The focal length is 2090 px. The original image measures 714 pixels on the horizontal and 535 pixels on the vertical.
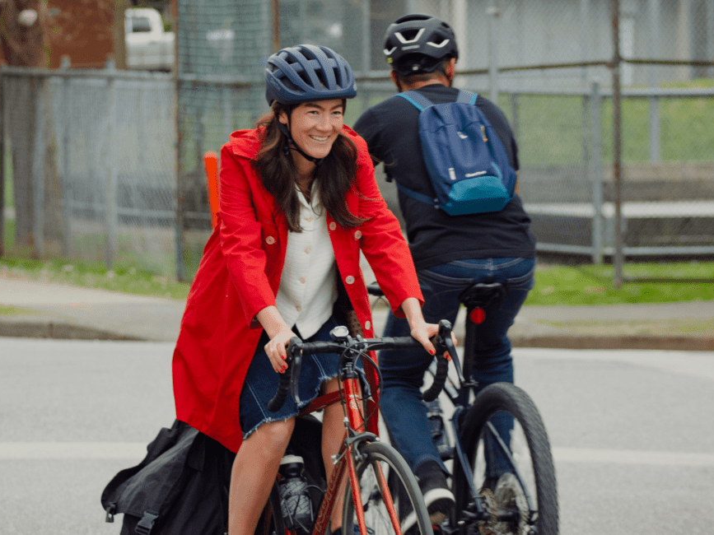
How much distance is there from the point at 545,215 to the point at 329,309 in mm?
19608

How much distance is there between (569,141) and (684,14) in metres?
21.3

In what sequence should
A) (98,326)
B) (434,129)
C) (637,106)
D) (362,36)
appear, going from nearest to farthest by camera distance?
(434,129) < (98,326) < (362,36) < (637,106)

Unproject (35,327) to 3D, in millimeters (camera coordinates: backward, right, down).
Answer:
(-17674, -2724, 506)

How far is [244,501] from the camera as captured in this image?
6.16 meters

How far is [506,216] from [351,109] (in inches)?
719

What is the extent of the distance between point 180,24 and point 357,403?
56.1 feet

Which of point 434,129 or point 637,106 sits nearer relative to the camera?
point 434,129

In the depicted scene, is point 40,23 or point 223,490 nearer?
point 223,490

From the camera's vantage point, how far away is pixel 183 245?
2268 cm

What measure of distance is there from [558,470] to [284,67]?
15.9ft

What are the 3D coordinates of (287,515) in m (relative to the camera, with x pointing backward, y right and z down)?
(-6.36, -0.21, 0.76)

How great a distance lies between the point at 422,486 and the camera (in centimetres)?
663

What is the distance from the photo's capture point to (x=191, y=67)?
22.7 metres

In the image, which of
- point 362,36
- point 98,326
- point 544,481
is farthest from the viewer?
point 362,36

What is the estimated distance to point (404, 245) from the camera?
6.25 meters

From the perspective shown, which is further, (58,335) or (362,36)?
(362,36)

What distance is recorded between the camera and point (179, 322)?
17899 mm

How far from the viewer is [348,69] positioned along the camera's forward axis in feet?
19.8

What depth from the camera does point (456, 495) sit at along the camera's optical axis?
269 inches

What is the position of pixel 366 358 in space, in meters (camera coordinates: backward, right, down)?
(-5.64, 0.03, 0.25)

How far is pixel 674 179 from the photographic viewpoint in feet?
90.1

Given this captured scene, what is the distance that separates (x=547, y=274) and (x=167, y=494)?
1779 centimetres
